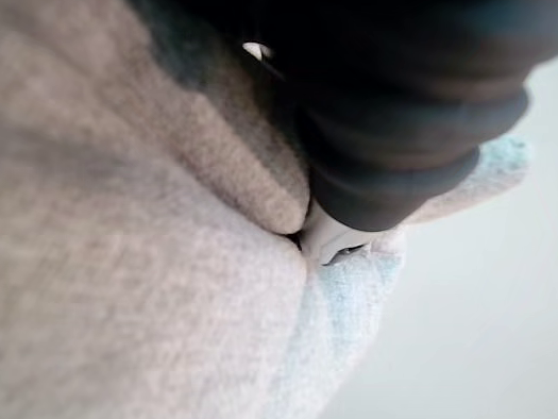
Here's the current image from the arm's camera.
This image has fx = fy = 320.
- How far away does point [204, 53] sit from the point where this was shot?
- Somewhere near 0.064 m.
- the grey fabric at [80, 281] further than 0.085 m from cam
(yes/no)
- No
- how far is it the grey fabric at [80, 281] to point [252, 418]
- Approximately 0.049 m.
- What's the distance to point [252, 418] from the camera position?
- That's 0.070 m.
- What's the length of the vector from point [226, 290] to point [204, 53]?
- About 0.047 m apart.
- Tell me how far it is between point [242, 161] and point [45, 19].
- Estimated: 0.039 m.
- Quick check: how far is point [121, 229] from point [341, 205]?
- Best guess: 0.043 m.
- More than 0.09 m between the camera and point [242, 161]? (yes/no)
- No
